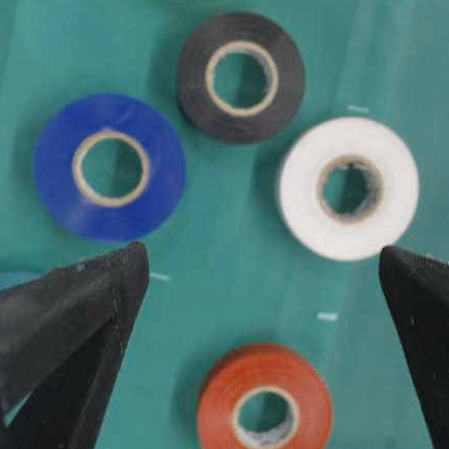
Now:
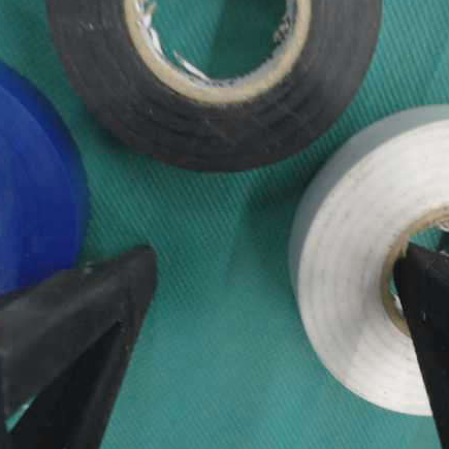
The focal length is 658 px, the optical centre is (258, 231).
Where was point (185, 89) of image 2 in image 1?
[229, 111]
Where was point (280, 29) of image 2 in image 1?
[264, 90]
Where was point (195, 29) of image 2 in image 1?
[229, 91]
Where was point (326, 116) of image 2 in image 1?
[286, 119]
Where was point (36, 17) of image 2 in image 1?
[164, 88]
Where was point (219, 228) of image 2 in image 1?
[243, 179]
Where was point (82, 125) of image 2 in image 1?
[182, 134]
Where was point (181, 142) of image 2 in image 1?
[228, 132]
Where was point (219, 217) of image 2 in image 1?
[242, 174]
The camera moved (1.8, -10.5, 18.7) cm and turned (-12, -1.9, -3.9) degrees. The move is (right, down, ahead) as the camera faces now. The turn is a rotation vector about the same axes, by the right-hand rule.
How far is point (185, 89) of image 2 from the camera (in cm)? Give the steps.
In image 1: (229, 111)
Lens distortion: small
Corrected for the turn = (229, 111) rotated by (12, 1.9, 3.9) degrees = (263, -40)
Shift in y = -40 − 89 = -129 px
Pixels from centre = -40 − 231 = -271 px
Depth = (focal length × move down − pixels from centre × move ahead) / shift = (658 × (-10.5) − (-271) × 18.7) / (-129) = (-6909 − (-5067.7)) / (-129) = -1841.3 / (-129) = 14.3 cm
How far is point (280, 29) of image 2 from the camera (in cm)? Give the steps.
In image 1: (264, 90)
Lens distortion: small
Corrected for the turn = (264, 90) rotated by (12, 1.9, 3.9) degrees = (302, -62)
Shift in y = -62 − 29 = -91 px
Pixels from centre = -62 − 231 = -293 px
Depth = (focal length × move down − pixels from centre × move ahead) / shift = (658 × (-10.5) − (-293) × 18.7) / (-91) = (-6909 − (-5479.1)) / (-91) = -1429.9 / (-91) = 15.7 cm
